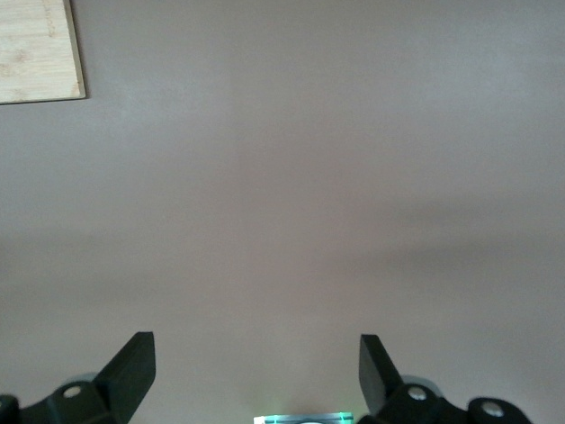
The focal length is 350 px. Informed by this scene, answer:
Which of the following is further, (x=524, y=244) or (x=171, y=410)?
(x=171, y=410)

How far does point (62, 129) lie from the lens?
0.57 metres

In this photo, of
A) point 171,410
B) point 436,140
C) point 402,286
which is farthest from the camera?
point 171,410

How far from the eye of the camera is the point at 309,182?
585 mm

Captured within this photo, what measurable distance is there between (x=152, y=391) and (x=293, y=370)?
283mm

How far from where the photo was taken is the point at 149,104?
564mm

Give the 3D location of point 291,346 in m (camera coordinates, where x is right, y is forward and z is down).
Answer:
(0.018, 0.652, 0.252)

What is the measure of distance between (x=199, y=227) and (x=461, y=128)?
466 mm

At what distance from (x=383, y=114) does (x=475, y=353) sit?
0.48 meters

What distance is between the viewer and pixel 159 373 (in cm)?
67.0

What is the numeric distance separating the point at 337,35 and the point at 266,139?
0.19 m

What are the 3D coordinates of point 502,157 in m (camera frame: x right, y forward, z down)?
(0.363, 0.569, -0.091)

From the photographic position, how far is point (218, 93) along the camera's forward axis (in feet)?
1.83

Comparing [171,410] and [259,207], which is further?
[171,410]

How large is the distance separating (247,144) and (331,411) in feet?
1.77

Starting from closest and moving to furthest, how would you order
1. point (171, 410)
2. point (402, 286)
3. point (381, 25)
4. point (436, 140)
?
point (381, 25) < point (436, 140) < point (402, 286) < point (171, 410)

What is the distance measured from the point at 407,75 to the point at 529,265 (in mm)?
397

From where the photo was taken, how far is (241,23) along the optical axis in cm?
53.4

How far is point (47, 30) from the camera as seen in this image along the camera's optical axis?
53.4 cm

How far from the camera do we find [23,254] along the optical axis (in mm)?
624

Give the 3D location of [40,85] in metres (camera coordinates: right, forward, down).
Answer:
(-0.387, 0.553, -0.201)

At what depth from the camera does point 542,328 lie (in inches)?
24.92

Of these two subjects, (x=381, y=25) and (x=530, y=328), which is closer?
(x=381, y=25)
